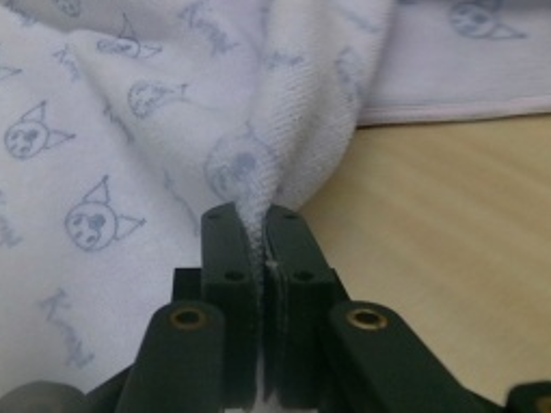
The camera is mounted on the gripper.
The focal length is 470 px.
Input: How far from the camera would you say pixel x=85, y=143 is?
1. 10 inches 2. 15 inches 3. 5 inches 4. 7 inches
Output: 4
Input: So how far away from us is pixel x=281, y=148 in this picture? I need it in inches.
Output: 5 inches
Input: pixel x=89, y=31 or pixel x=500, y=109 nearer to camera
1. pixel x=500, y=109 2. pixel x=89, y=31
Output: 1
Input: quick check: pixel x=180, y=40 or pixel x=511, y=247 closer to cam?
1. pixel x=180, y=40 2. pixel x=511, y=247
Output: 2
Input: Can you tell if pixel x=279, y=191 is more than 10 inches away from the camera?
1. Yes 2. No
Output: 2
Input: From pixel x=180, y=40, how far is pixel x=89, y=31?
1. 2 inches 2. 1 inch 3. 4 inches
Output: 1
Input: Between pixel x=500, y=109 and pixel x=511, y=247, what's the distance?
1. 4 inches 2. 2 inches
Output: 2
